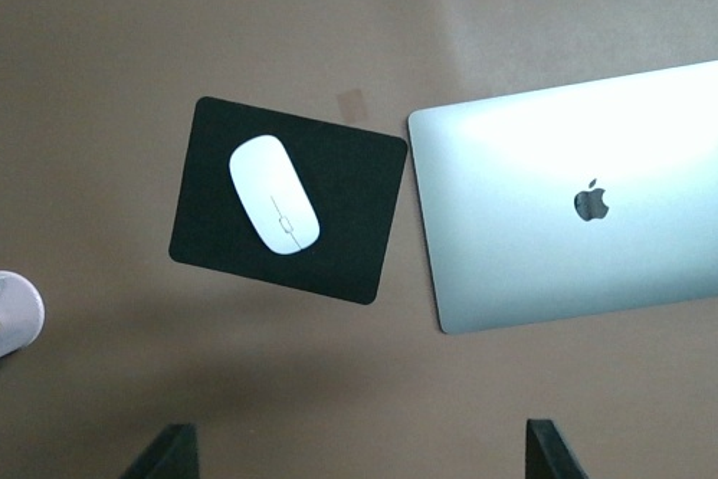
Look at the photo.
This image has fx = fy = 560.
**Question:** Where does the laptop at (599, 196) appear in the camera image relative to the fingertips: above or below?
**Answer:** The laptop at (599, 196) appears above the fingertips in the camera image.

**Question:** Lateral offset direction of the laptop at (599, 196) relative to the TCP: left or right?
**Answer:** I'm going with right.

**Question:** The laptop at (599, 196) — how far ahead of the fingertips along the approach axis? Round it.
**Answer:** Estimated 35 cm.

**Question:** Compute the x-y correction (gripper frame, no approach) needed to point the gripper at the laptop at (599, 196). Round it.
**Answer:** Go 19 cm right and 6 cm up.

